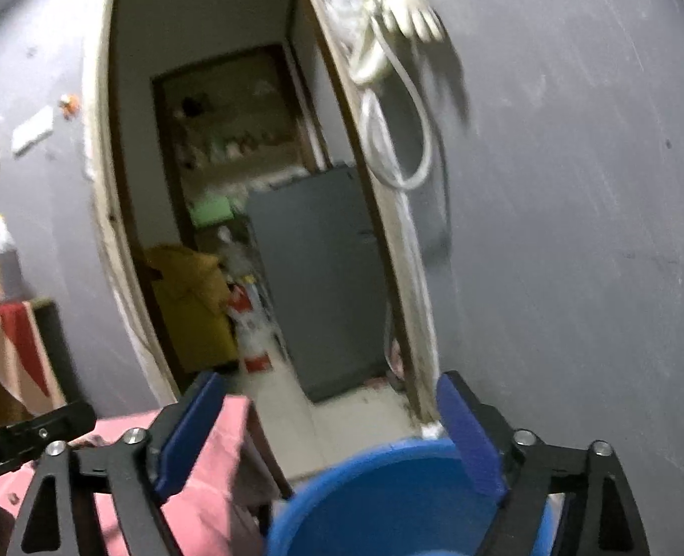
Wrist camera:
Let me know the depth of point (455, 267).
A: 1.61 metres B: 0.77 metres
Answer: B: 0.77 metres
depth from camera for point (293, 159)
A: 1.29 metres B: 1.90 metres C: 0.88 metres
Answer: B: 1.90 metres
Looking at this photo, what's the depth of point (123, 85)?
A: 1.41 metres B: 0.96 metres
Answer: A: 1.41 metres
